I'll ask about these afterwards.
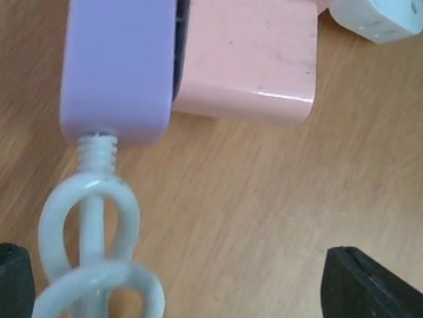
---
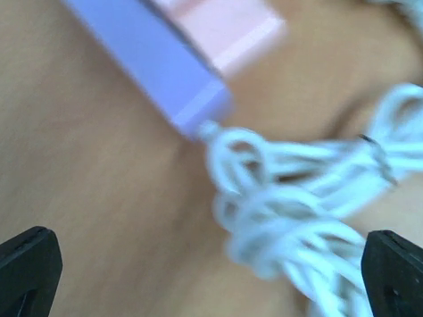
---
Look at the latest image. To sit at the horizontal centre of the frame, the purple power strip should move right.
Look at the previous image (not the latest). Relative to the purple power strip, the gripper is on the right.
